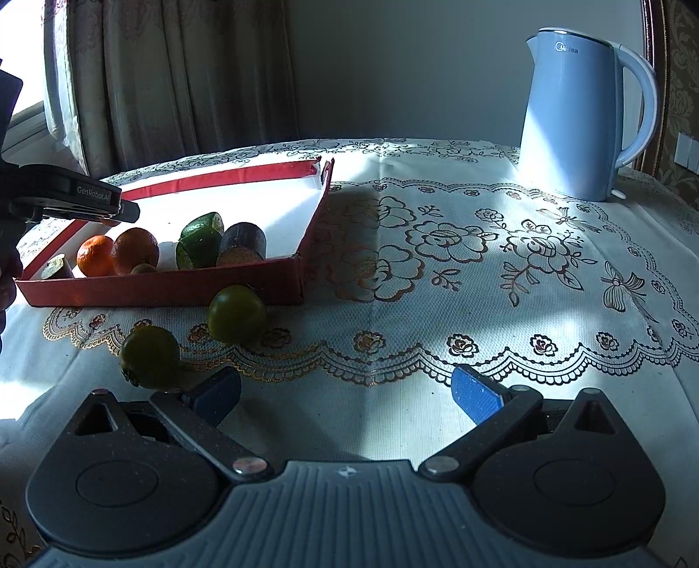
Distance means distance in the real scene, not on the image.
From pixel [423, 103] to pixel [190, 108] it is 0.778 m.
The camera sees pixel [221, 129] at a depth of 0.910 m.
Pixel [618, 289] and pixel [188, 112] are 1.053 m apart.
